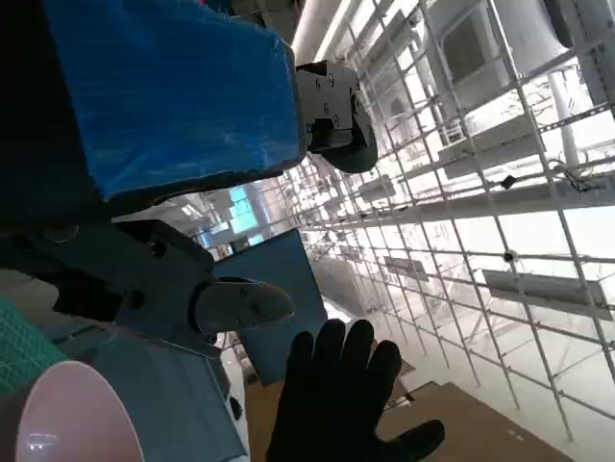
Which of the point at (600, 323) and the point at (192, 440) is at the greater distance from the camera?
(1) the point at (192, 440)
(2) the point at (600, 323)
2
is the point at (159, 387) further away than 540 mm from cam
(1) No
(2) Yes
2
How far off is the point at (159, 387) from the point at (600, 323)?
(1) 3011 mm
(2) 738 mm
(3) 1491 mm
1
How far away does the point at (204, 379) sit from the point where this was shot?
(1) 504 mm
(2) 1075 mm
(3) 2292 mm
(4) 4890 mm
2
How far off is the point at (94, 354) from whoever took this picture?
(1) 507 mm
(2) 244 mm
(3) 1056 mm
3
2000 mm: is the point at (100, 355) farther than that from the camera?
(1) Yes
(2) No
2
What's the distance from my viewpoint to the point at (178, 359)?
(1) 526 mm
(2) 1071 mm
2
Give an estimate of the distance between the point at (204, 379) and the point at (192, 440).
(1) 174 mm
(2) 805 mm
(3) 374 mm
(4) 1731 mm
1
